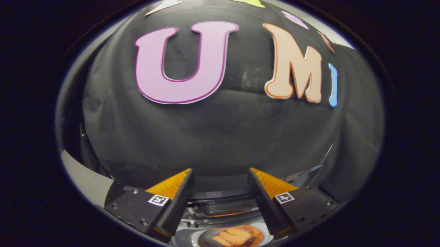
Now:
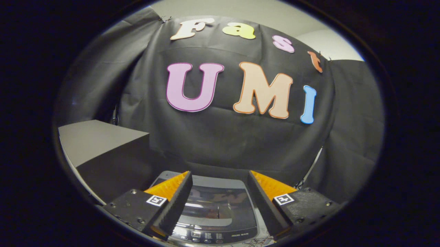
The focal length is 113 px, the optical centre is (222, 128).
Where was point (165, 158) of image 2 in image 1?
[166, 155]
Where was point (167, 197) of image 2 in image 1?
on the gripper
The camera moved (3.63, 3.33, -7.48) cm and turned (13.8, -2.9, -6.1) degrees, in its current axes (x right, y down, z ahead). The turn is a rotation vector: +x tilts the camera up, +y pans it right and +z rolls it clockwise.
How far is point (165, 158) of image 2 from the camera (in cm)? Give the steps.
Same point in image 1: (166, 155)
Lens distortion: too large to triangulate
Estimated depth ≈ 41.3 cm
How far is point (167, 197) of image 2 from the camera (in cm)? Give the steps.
Same point in image 1: it moves with the camera, so can't triangulate
Estimated depth ≈ 7.6 cm
